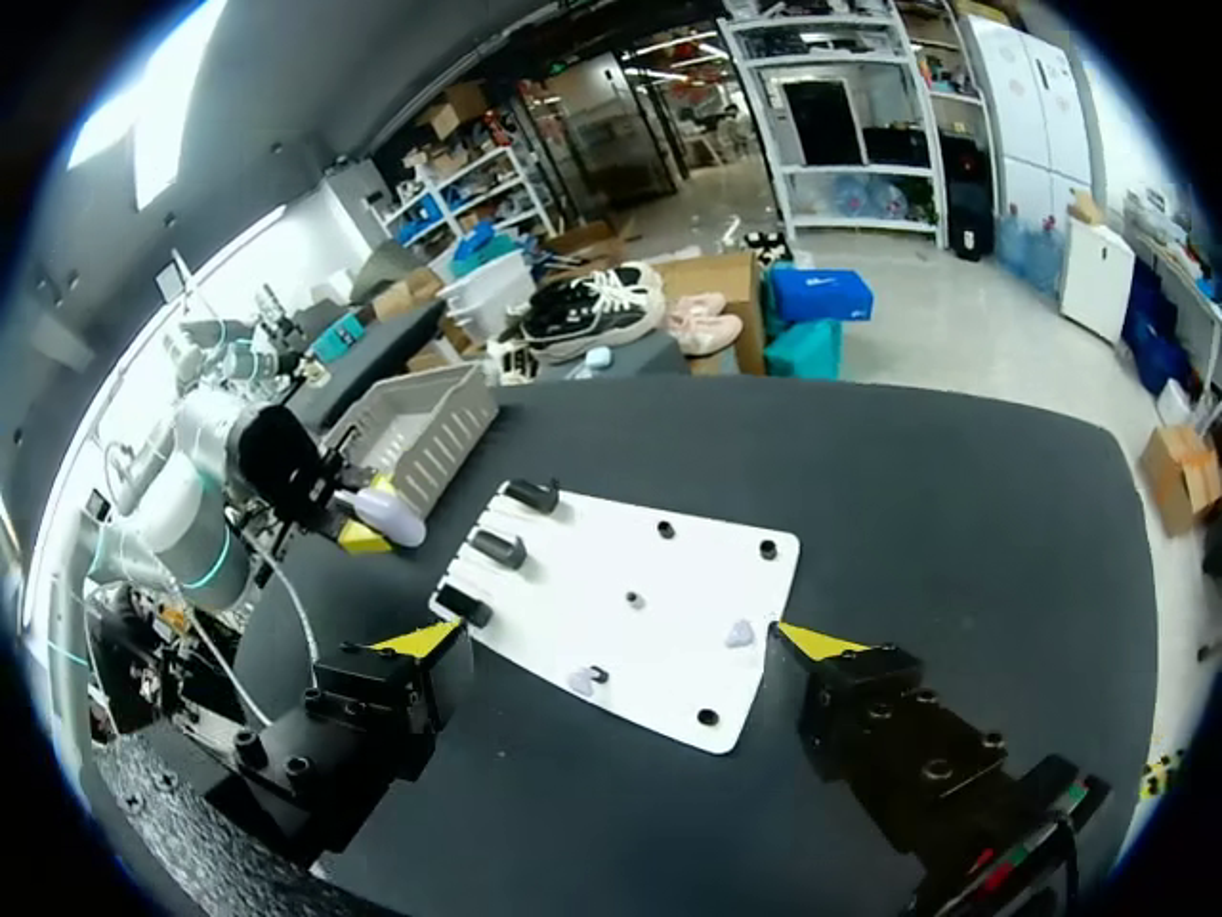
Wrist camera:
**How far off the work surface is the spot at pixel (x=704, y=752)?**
roughly 0 mm

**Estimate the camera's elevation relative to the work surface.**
roughly 264 mm

